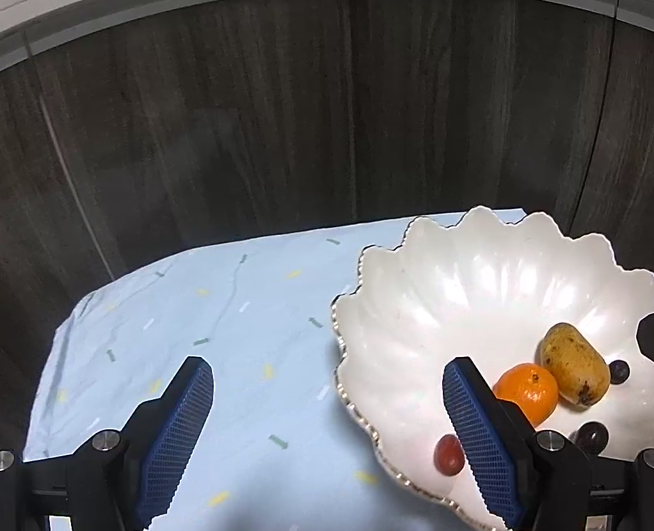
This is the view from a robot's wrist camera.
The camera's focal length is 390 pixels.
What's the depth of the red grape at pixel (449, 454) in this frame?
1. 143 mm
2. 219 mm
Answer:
2
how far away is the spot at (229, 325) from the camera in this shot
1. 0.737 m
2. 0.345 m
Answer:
2
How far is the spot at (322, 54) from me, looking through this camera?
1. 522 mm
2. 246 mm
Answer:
1
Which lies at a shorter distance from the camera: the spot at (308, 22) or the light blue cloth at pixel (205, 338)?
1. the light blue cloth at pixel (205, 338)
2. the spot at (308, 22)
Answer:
1
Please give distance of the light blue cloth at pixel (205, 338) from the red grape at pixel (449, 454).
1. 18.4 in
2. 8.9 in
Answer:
2
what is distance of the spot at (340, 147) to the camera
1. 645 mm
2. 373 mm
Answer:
1
